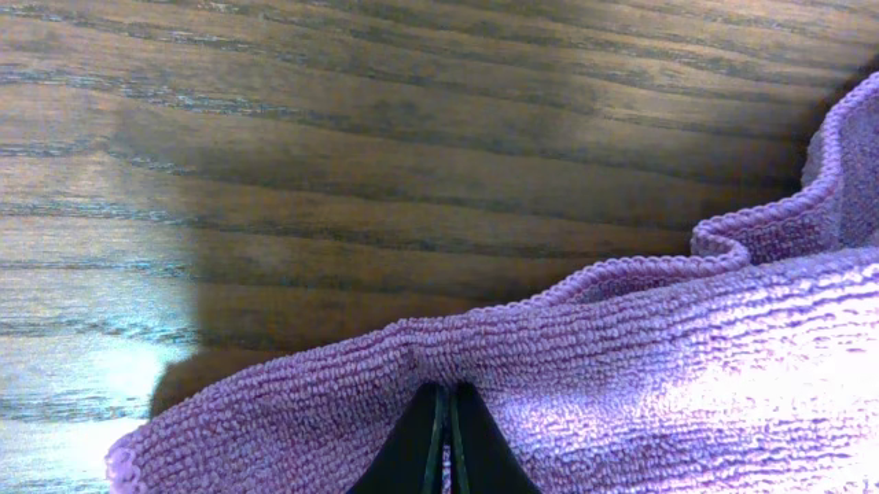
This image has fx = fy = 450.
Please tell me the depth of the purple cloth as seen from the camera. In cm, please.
Approximately 9.4 cm.
